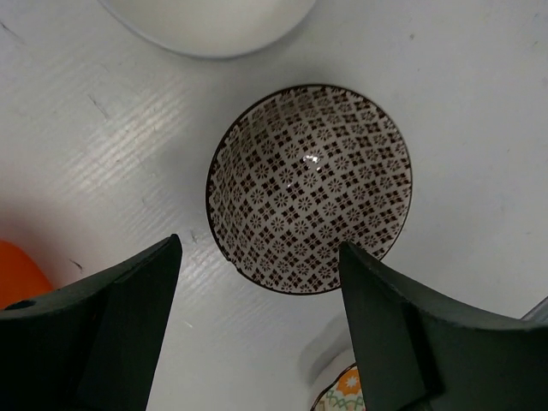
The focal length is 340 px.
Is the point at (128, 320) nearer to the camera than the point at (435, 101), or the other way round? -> the point at (128, 320)
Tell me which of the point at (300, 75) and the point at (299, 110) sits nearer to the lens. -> the point at (299, 110)
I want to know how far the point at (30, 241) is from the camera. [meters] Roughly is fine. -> 0.22 metres
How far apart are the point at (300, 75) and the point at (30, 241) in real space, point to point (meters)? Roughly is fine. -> 0.21 metres
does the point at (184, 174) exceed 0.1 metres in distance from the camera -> yep
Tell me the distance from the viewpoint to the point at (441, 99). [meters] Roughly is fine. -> 0.25 metres
